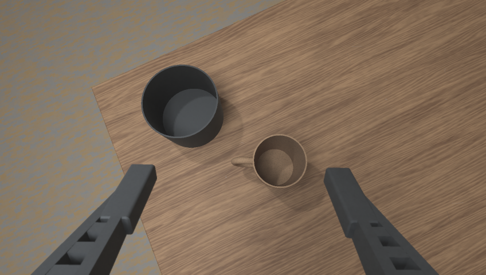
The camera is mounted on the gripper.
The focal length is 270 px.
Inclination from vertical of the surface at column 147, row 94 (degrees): 1
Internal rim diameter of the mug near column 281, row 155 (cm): 7.0
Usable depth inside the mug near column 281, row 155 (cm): 8.6
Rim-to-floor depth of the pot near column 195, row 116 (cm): 8.4
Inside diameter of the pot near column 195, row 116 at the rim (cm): 10.8
